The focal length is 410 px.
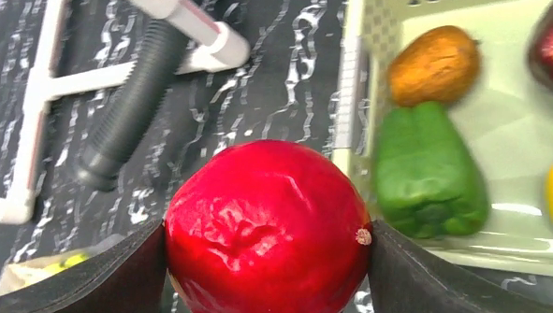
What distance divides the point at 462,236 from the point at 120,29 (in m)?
0.51

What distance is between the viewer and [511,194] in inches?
11.06

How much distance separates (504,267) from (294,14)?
1.001ft

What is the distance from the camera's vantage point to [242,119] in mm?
424

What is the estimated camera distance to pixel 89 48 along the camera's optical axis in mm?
602

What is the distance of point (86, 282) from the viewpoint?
0.09m

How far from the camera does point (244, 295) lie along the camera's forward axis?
0.12 m

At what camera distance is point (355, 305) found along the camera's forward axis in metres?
0.32

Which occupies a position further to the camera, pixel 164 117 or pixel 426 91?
pixel 164 117

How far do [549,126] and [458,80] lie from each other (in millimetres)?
69

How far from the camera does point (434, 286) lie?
0.281 ft

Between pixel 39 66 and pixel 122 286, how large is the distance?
62.8cm

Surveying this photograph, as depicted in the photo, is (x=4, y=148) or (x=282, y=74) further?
(x=4, y=148)

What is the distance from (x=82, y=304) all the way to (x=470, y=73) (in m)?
0.28

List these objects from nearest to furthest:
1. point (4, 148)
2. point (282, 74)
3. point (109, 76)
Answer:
point (282, 74)
point (109, 76)
point (4, 148)

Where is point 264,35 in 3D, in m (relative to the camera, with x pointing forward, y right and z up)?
(0.435, -0.013, 0.128)

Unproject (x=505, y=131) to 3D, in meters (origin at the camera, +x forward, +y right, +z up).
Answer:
(0.292, 0.165, 0.018)

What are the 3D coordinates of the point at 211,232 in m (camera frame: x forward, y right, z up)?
(0.119, -0.019, -0.022)

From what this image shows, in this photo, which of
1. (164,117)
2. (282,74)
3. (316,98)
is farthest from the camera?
(164,117)

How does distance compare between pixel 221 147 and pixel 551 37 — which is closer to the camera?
pixel 551 37

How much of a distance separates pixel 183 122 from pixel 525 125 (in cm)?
33.5

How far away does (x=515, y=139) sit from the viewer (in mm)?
288

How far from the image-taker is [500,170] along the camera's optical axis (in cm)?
28.8
